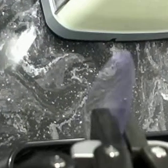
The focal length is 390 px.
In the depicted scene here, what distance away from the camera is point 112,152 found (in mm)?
128

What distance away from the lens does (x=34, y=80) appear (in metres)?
0.39

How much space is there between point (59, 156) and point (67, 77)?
0.29 metres

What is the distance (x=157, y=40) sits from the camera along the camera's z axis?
0.49 metres

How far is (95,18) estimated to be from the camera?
0.39 metres

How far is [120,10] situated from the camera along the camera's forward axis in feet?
1.27

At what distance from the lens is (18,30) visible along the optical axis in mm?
400

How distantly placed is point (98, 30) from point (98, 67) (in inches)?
1.75

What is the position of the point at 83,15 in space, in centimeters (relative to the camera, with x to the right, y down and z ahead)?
(-0.1, -6.6, 38.0)

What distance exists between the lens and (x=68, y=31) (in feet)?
1.32

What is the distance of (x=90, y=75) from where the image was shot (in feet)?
1.41

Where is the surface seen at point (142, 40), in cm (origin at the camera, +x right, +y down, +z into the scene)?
(6.8, -5.2, 47.8)

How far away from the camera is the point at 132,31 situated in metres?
0.44

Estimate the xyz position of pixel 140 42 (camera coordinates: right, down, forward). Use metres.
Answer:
(0.066, -0.049, 0.478)
